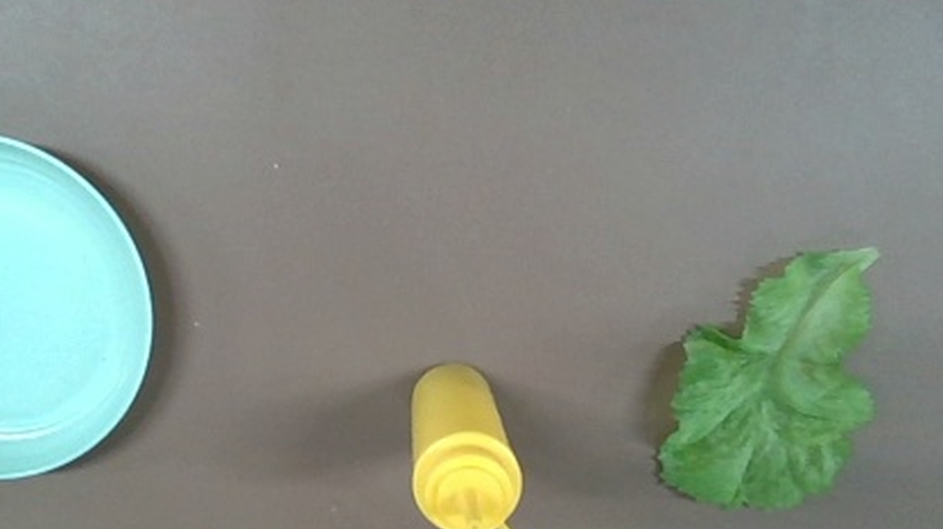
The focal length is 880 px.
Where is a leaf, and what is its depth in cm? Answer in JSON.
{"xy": [770, 408], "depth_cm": 50.4}
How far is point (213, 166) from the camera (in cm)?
49.1
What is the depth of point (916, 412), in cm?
51.1
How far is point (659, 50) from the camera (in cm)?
47.0
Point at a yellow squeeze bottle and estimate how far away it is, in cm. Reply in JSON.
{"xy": [469, 475], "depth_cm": 36.9}
